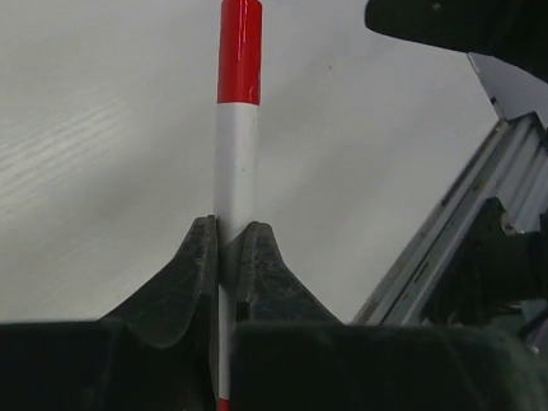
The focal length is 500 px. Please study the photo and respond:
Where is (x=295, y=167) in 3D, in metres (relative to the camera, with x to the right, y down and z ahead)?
(0.016, -0.029, 0.379)

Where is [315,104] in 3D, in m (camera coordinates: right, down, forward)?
(0.034, -0.084, 0.410)

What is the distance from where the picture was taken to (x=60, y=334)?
34 millimetres

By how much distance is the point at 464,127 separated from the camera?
1.906 ft

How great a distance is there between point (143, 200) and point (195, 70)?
0.102 metres

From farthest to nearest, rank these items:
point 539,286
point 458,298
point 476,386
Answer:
point 458,298 → point 539,286 → point 476,386

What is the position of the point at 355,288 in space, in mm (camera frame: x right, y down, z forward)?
(63, 64, 393)

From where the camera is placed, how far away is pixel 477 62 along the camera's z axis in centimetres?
66.1

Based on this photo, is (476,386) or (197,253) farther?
(197,253)

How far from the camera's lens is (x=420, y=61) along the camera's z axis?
1.795 ft

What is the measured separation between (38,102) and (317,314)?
234 mm

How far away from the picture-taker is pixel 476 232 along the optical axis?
52.0 centimetres

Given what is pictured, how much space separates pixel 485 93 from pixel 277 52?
36.9 centimetres

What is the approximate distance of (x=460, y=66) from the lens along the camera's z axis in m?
0.617

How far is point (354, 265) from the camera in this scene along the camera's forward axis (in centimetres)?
39.8

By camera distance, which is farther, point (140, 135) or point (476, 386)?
point (140, 135)

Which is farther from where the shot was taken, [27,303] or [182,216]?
[182,216]

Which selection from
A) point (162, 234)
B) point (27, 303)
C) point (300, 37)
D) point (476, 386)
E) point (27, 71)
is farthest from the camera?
point (300, 37)

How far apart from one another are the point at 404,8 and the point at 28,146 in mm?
195

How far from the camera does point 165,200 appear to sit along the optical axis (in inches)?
11.76

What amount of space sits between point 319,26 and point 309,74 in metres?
0.057

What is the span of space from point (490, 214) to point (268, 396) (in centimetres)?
56.6

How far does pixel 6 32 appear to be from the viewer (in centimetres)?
25.4
